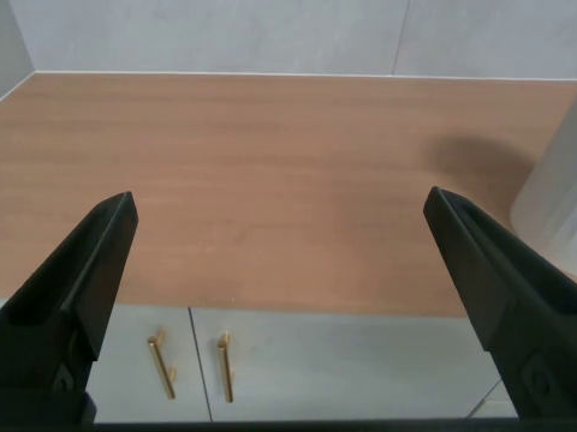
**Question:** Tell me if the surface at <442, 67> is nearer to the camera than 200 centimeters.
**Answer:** Yes

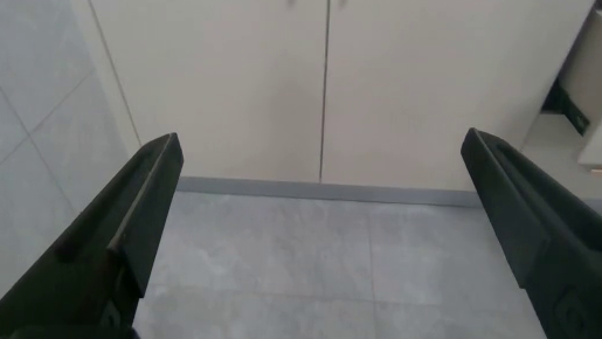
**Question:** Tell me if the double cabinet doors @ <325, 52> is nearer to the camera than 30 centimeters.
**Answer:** No

